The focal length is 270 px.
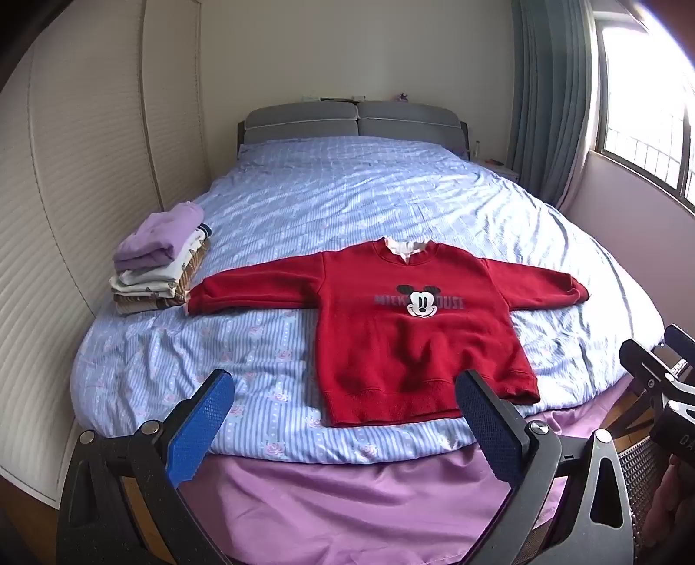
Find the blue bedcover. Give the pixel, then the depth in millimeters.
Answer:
(348,191), 896 millimeters

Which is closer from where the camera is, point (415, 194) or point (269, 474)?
point (269, 474)

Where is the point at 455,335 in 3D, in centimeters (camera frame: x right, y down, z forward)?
(18.8, 6.9, 42.1)

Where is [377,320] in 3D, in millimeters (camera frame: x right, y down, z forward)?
(56, 43, 450)

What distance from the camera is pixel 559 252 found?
0.617 meters

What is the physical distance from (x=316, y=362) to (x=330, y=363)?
0.021m

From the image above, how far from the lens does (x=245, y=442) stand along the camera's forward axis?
0.248m

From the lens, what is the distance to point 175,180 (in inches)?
61.41

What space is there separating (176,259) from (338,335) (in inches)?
14.11

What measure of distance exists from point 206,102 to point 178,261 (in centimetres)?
224.4

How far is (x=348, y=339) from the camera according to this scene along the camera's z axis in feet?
1.373

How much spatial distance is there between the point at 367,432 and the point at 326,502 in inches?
3.89

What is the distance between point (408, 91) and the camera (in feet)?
5.882

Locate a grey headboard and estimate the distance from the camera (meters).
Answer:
(348,120), 1.747 meters

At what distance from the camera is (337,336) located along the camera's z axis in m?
0.420

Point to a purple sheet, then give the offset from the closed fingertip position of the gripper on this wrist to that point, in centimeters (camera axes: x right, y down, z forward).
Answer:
[348, 491], offset (0.5, 17.7, 10.0)

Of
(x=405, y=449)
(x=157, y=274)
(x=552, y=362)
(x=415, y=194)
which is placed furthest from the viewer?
(x=415, y=194)

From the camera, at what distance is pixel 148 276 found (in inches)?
17.11

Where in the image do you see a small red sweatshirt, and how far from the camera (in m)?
[408,322], 0.439 m

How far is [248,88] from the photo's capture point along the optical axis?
5.529 feet

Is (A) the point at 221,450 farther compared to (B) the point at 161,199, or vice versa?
(B) the point at 161,199
